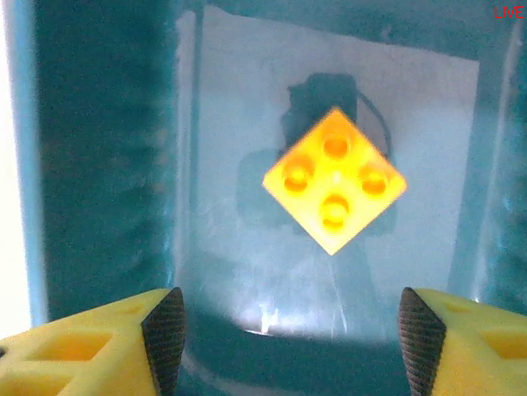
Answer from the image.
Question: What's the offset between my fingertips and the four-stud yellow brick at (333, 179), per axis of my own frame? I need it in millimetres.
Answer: right by 13 millimeters, up by 18 millimeters and forward by 33 millimeters

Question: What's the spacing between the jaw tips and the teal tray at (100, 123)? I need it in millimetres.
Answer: approximately 85 millimeters

